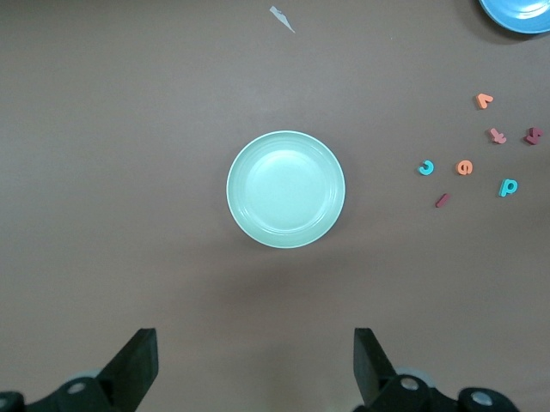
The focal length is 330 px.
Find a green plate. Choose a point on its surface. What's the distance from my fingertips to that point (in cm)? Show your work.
Where the fingertips would meet: at (256, 335), depth ≈ 16.4 cm
Green plate: at (285, 179), depth ≈ 57.3 cm
Forward = object depth − fingertip depth = 57.3 − 16.4 = 40.9 cm
Right of the fingertips ≈ 2.4 cm
Down from the fingertips ≈ -11.4 cm
Straight-line distance = √(forward² + right² + down²) = √(40.9² + 2.4² + (-11.4)²) = 42.5 cm
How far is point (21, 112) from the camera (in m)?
0.553
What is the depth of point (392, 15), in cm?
53.7
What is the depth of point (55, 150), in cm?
56.3
